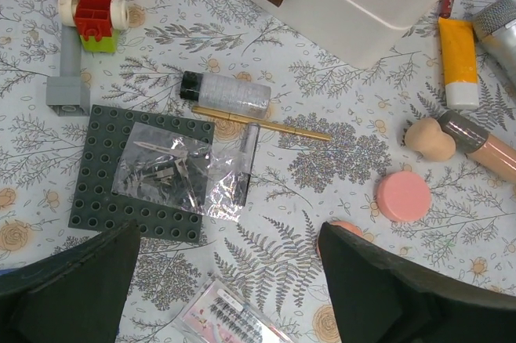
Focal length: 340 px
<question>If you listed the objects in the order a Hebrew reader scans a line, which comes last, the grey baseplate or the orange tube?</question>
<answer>the grey baseplate</answer>
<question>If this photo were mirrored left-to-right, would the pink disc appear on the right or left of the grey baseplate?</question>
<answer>left</answer>
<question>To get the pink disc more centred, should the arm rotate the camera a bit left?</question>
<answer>no</answer>
